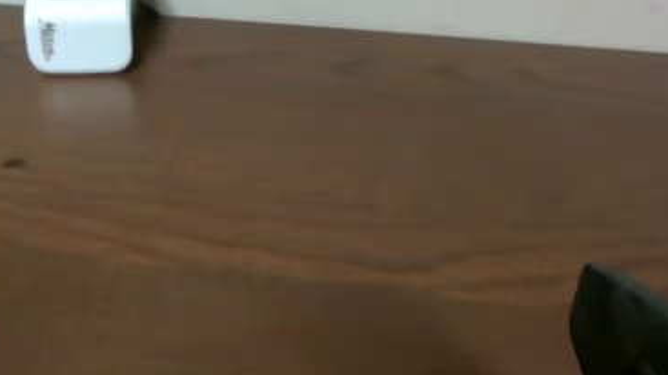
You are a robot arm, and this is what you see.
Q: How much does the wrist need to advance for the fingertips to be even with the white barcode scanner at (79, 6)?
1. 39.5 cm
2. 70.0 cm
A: 1
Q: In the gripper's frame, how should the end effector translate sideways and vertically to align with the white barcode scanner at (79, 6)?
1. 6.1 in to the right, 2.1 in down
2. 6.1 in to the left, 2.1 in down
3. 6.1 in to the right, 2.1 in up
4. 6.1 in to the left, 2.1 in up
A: 2
